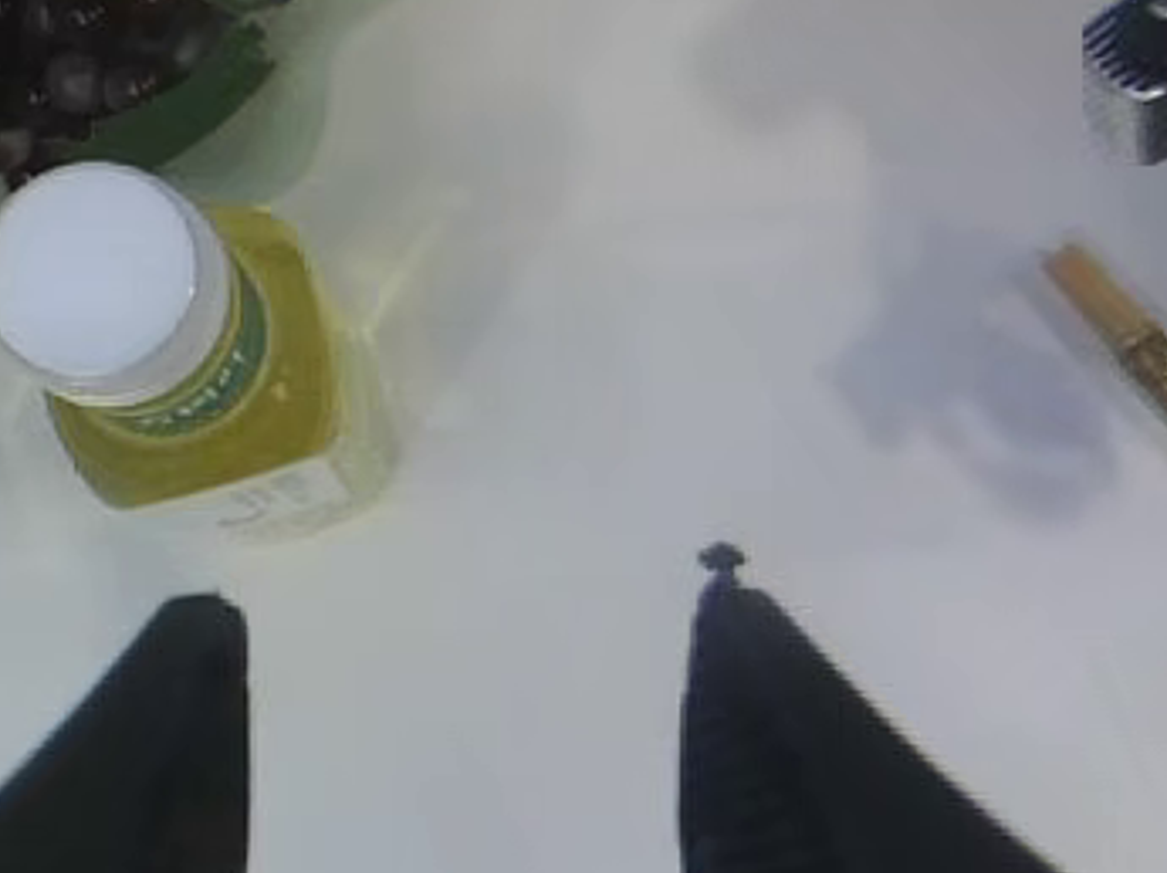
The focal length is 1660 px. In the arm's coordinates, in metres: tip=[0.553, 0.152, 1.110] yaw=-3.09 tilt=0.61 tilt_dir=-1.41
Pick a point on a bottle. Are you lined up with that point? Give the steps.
Bottle: at (180, 367)
Spot straight below the gripper: (535, 684)
Gap right in the image ~ -0.059 m
Gap up in the image ~ 0.054 m
Image right, in the arm's axes = (cos(yaw), sin(yaw)) = (cos(-3.09), sin(-3.09)) = (-0.999, -0.052)
Image up, in the arm's axes = (-sin(yaw), cos(yaw)) = (0.052, -0.999)
Move = gap right * image right + gap up * image up = -0.059 * (-0.999, -0.052) + 0.054 * (0.052, -0.999) = (0.062, -0.051) m
New position = tip + move = (0.553, 0.152) + (0.062, -0.051) = (0.615, 0.101) m
Distance to move = sqrt(0.062**2 + (-0.051)**2) = 0.080 m
Lined up (within 0.02 m)? 0.080 >= 0.02, so no
